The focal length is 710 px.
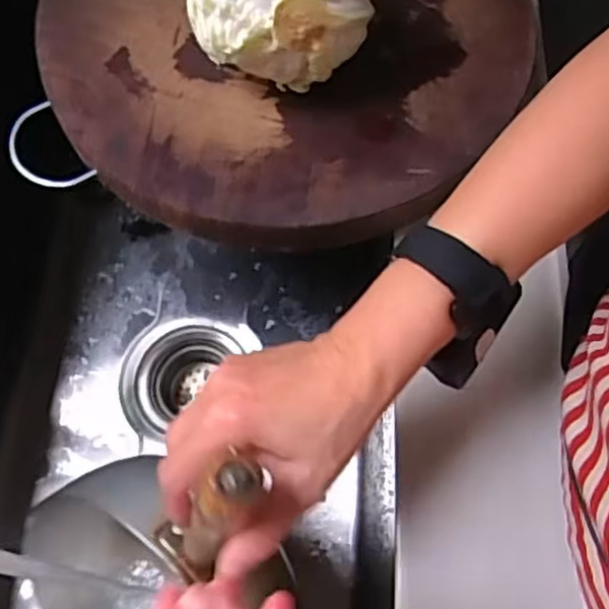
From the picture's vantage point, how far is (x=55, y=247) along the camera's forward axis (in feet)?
2.649

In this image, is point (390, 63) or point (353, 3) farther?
point (390, 63)

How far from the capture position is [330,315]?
734 mm

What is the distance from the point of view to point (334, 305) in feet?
2.424

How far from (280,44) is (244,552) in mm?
293

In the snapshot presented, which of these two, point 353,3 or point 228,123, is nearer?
point 353,3

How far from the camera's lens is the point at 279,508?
346mm

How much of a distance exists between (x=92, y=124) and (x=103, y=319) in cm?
28.6

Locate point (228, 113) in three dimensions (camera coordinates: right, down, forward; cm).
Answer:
(-5.3, -13.7, 50.2)

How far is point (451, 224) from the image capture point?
35.6 centimetres

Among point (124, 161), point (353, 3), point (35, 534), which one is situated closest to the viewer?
point (353, 3)

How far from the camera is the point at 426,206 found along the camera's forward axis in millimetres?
486

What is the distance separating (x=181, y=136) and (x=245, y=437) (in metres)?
0.248

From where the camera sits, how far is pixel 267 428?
337 mm

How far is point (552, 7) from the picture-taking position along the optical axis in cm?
81.9

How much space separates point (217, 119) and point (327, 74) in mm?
85

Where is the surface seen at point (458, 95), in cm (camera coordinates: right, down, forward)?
(11.3, -15.3, 50.1)

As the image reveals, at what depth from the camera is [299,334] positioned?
2.396 feet

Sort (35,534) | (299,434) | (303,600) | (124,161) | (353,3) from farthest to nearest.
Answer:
1. (303,600)
2. (35,534)
3. (124,161)
4. (353,3)
5. (299,434)

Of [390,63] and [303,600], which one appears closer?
[390,63]

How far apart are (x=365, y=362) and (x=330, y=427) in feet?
0.117

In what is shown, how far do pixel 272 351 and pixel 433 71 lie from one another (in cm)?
26.5

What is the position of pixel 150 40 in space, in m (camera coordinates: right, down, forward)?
(-0.114, -0.199, 0.526)
